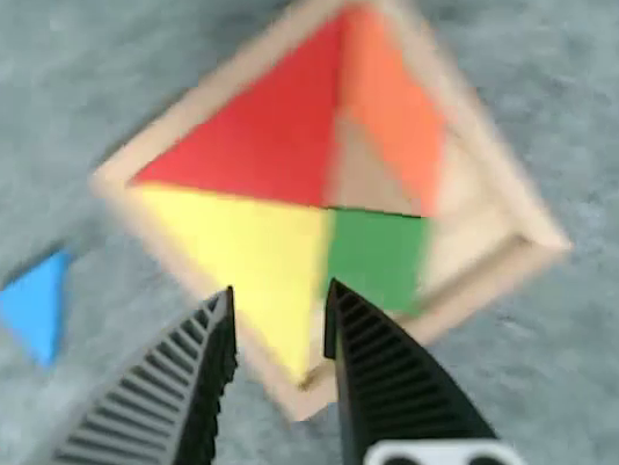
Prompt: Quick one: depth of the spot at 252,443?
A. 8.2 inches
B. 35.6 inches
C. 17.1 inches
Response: A

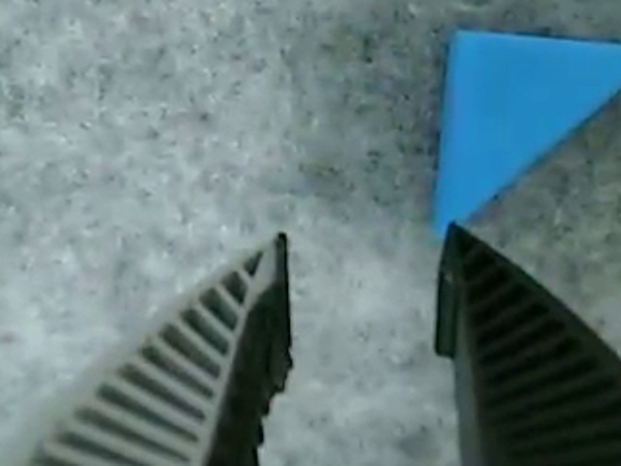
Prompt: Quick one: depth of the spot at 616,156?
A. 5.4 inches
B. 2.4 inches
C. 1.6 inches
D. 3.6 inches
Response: A

